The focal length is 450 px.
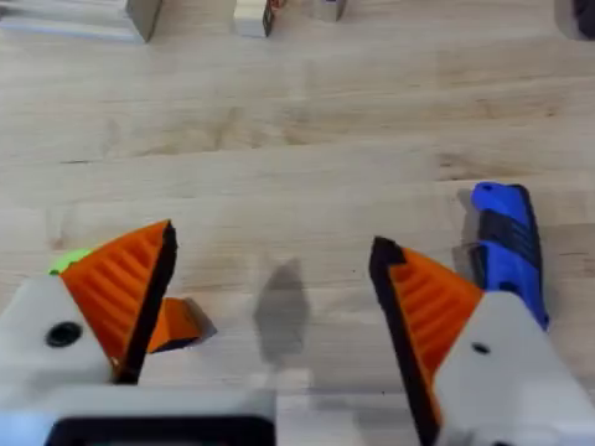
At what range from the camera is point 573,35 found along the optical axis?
441 millimetres

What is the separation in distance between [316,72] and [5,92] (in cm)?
33.6

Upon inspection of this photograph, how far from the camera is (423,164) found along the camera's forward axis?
42.3cm

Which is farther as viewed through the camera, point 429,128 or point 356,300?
point 429,128

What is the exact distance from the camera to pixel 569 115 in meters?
0.425

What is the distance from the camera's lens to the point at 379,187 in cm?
42.1

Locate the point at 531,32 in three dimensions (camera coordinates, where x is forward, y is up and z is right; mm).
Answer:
(444, 182, 221)

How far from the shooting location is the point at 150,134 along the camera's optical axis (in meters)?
0.447

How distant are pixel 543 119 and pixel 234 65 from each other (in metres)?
0.296

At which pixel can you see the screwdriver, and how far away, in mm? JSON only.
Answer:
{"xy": [507, 248], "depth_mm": 367}

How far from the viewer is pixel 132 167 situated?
17.35 inches

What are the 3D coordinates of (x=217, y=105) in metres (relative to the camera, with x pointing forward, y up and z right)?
(0.449, 0.118, -0.081)

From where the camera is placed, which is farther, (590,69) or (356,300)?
(590,69)

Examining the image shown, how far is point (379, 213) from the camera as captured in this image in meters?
0.416

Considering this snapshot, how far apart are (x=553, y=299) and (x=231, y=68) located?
36.2 cm

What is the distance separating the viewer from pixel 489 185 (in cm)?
38.4

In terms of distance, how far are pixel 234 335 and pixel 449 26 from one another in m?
0.360

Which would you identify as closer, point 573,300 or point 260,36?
point 573,300
